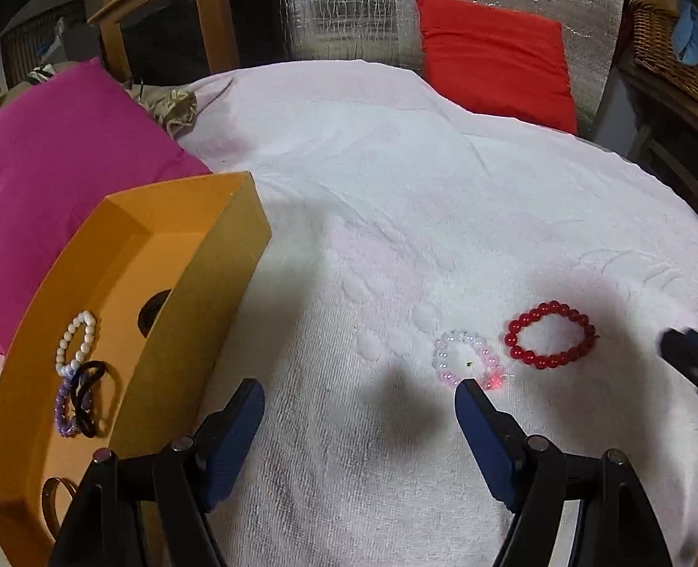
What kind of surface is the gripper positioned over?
A white cloth
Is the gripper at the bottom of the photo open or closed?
Open
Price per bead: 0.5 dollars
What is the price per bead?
0.5 dollars
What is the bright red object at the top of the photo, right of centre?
A red cushion
What is the depth value of the white towel at (407, 212)?
about 256 mm
